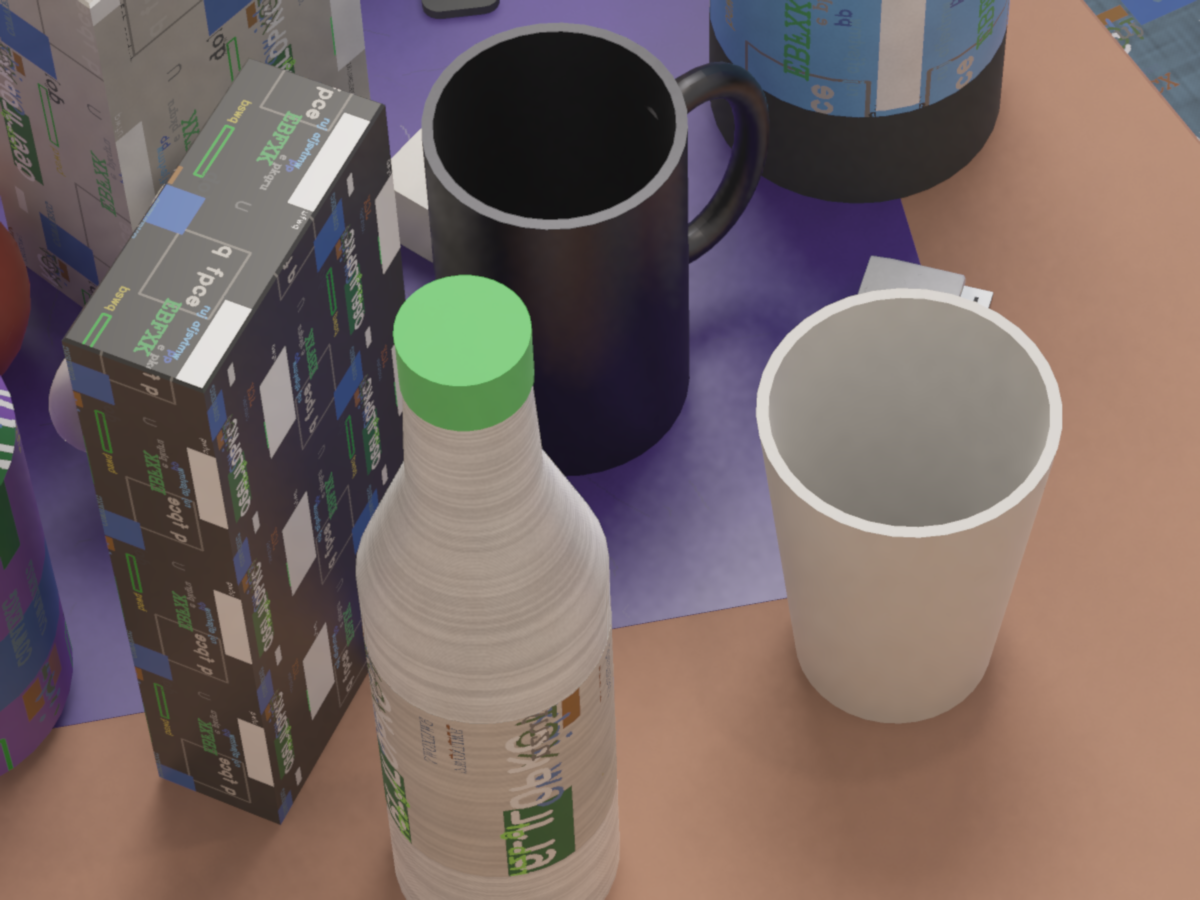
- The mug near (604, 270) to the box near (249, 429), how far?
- My estimate is 14.8 cm.
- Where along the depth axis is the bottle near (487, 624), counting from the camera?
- The camera is 92.4 cm from the bottle near (487, 624).
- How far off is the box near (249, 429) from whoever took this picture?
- Estimated at 94.2 cm.
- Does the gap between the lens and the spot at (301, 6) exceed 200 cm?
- No
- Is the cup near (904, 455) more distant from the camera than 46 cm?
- Yes
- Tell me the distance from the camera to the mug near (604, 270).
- That's 105.6 cm.
